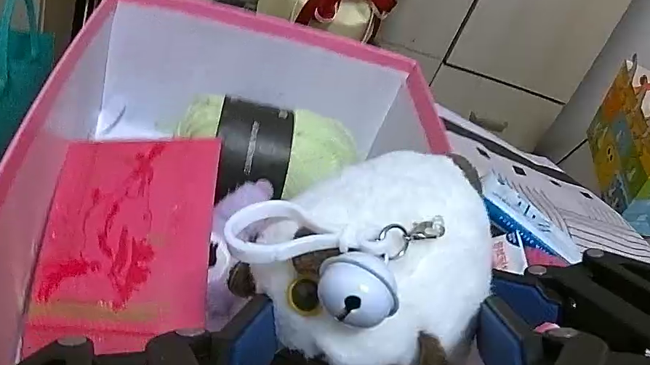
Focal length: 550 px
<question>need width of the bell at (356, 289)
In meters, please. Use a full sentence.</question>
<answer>Measured across, the bell at (356, 289) comes to 0.020 m.</answer>
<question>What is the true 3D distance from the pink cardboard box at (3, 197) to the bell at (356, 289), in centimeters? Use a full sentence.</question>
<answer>In the real scene, the pink cardboard box at (3, 197) and the bell at (356, 289) are separated by 13.5 cm, point to point.</answer>
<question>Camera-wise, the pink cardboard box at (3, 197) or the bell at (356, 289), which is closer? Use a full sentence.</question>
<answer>The pink cardboard box at (3, 197) and the bell at (356, 289) differ in depth, and the closer of them is the bell.</answer>
